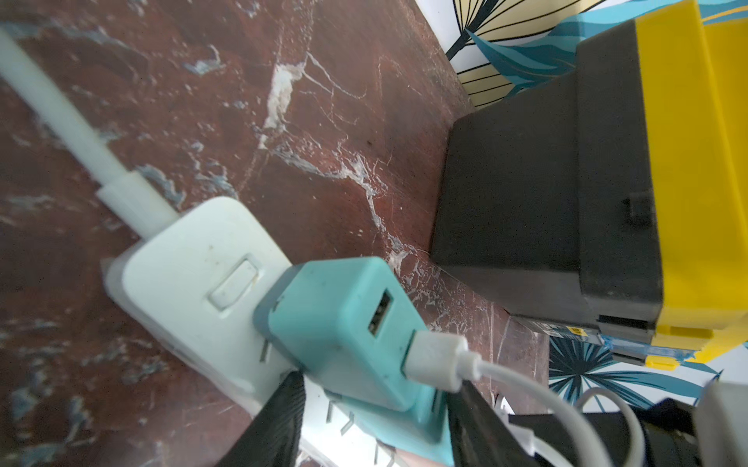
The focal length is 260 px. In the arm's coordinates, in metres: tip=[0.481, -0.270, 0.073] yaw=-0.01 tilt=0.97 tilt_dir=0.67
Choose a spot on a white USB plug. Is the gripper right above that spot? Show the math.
White USB plug: pixel (434, 357)
Where the gripper would land: (373, 380)
Gap right in the picture: about -0.007 m (measured parallel to the ground, though from here the point appears right of the landing spot)
Gap up in the picture: about 0.016 m
Picture right, in the arm's axes = (cos(yaw), sin(yaw)) = (cos(-0.01), sin(-0.01)) = (1.000, -0.010)
Picture up, in the arm's axes = (-sin(yaw), cos(yaw)) = (0.010, 1.000)
Move = gap right * picture right + gap up * picture up = -0.007 * (1.000, -0.010) + 0.016 * (0.010, 1.000) = (-0.007, 0.016) m
Goal = tip + move = (0.481, -0.270) + (-0.007, 0.016) = (0.474, -0.254) m
Distance to move = sqrt((-0.007)^2 + 0.016^2) = 0.017 m
Lined up (within 0.02 m)? 0.017 < 0.02, so yes
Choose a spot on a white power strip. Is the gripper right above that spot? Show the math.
White power strip: pixel (189, 258)
Where the gripper would land: (373, 380)
Gap right in the picture: about -0.053 m
Gap up in the picture: about 0.042 m
Picture right, in the arm's axes = (cos(yaw), sin(yaw)) = (cos(-0.01), sin(-0.01)) = (1.000, -0.010)
Picture up, in the arm's axes = (-sin(yaw), cos(yaw)) = (0.010, 1.000)
Move = gap right * picture right + gap up * picture up = -0.053 * (1.000, -0.010) + 0.042 * (0.010, 1.000) = (-0.053, 0.043) m
Goal = tip + move = (0.481, -0.270) + (-0.053, 0.043) = (0.428, -0.227) m
Distance to move = sqrt((-0.053)^2 + 0.043^2) = 0.068 m
Lined up (within 0.02 m)? 0.068 >= 0.02, so no
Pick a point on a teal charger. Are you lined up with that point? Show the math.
Teal charger: pixel (335, 323)
Where the gripper would land: (373, 380)
Gap right in the picture: about -0.031 m
Gap up in the picture: about 0.027 m
Picture right, in the arm's axes = (cos(yaw), sin(yaw)) = (cos(-0.01), sin(-0.01)) = (1.000, -0.010)
Picture up, in the arm's axes = (-sin(yaw), cos(yaw)) = (0.010, 1.000)
Move = gap right * picture right + gap up * picture up = -0.031 * (1.000, -0.010) + 0.027 * (0.010, 1.000) = (-0.031, 0.027) m
Goal = tip + move = (0.481, -0.270) + (-0.031, 0.027) = (0.450, -0.243) m
Distance to move = sqrt((-0.031)^2 + 0.027^2) = 0.041 m
Lined up (within 0.02 m)? 0.041 >= 0.02, so no
